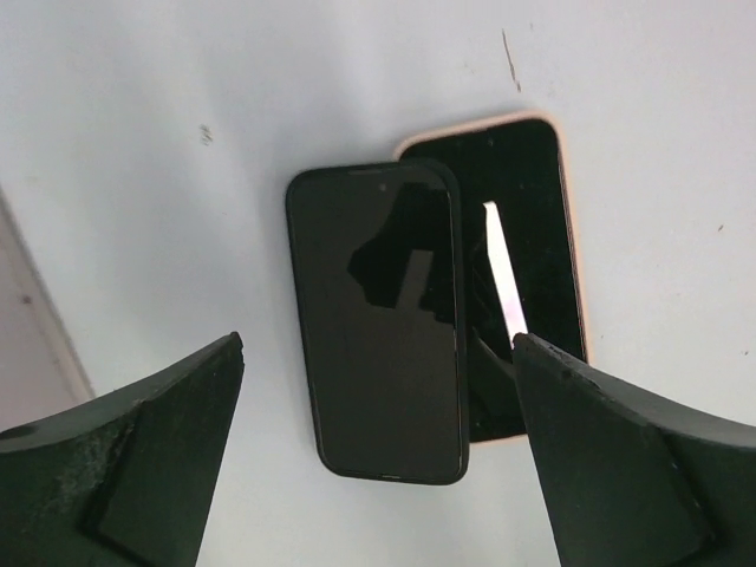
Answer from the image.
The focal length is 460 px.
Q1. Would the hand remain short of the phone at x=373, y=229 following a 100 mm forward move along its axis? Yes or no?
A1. No

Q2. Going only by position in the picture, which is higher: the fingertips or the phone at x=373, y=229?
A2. The phone at x=373, y=229

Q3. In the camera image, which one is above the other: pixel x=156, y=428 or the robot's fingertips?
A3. The robot's fingertips

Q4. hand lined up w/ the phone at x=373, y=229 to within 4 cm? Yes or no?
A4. Yes

